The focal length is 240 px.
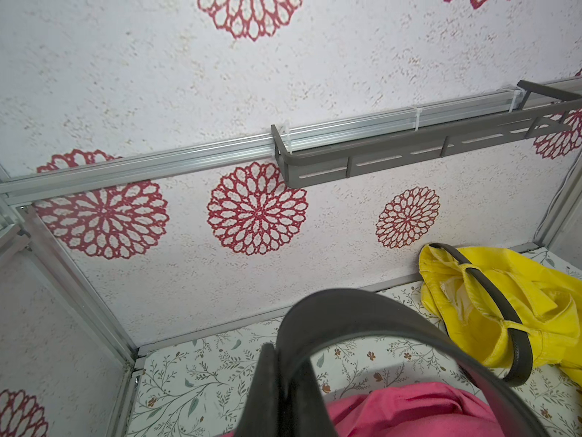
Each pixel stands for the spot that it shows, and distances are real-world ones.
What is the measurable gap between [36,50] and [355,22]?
0.429 meters

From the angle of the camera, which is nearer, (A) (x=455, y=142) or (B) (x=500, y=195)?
(A) (x=455, y=142)

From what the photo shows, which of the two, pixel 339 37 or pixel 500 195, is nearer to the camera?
pixel 339 37

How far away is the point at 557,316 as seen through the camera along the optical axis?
1.482ft

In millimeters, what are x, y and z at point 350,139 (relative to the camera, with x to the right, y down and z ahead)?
(100, -127, 420)

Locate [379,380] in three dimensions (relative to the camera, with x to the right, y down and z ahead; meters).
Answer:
(0.177, 0.301, 0.492)

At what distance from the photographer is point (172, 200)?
1.469 ft

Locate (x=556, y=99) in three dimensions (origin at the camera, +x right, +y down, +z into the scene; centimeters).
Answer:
(45.9, -19.3, 42.8)

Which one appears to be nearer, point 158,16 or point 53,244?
point 158,16

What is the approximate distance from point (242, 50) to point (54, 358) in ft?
1.887

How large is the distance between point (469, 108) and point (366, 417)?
54.5 centimetres

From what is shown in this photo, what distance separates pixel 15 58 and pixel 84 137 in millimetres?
105

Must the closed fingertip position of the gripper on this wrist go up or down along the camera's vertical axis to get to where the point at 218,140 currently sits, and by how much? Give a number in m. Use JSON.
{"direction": "up", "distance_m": 0.173}

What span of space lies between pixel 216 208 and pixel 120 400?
0.448 m

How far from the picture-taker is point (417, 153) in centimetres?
35.2

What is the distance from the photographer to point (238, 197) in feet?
1.552

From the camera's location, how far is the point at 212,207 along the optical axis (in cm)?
47.0

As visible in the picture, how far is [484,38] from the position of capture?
1.362 feet

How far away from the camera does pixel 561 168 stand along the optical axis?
2.024 ft

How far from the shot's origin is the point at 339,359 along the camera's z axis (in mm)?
525

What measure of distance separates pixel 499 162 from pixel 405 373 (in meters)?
0.484

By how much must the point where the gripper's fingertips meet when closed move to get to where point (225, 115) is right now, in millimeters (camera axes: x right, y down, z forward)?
(-105, -205, 295)

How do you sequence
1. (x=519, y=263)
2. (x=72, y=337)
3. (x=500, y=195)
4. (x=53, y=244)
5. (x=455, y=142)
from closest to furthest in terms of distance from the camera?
(x=455, y=142), (x=53, y=244), (x=72, y=337), (x=519, y=263), (x=500, y=195)

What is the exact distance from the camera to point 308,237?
55.8cm

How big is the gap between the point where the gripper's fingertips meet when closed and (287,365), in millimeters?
19

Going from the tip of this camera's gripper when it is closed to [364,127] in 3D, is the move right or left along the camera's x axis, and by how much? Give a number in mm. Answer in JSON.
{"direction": "right", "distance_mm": 127}

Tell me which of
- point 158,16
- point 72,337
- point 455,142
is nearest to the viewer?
point 158,16
